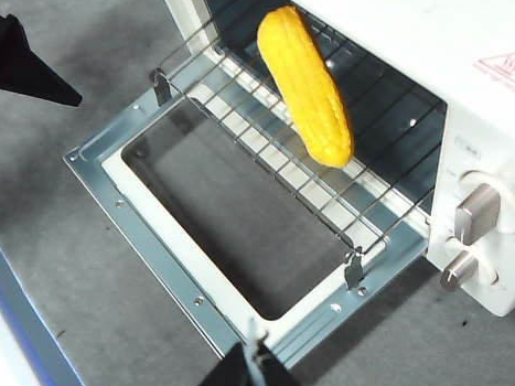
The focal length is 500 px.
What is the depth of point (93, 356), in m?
0.429
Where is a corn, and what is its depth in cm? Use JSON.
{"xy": [292, 59], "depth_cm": 34.0}
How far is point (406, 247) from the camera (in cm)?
38.8
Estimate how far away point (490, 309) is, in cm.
33.0
